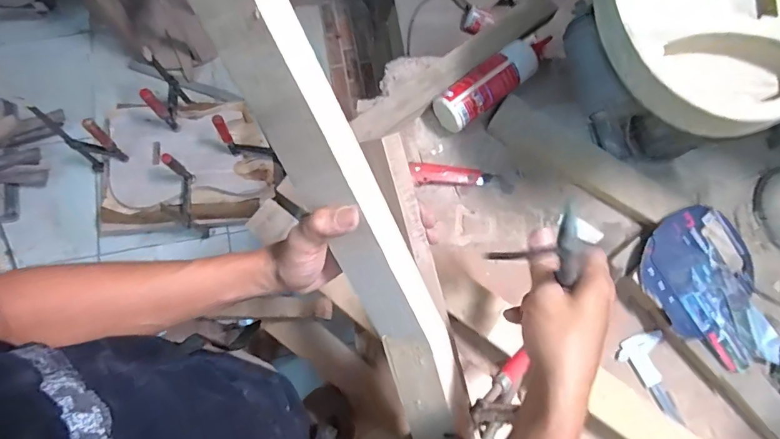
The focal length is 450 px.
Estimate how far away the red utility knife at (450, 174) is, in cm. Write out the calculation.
Opposite edges: (411, 175), (493, 175)
Physical span across the view ≈ 13.3 cm
Apparent span = 493 - 411 = 82 px
Distance = focal length · physical span / apparent span = 450 · 13.3 / 82 = 73.0 cm
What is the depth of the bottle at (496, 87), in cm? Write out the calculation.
Opposite edges: (439, 121), (552, 36)
Physical span across the view ≈ 23.5 cm
Apparent span = √((552 - 439)² + (121 - 36)²) = 141 px
Distance = focal length · physical span / apparent span = 450 · 23.5 / 141 = 75.0 cm
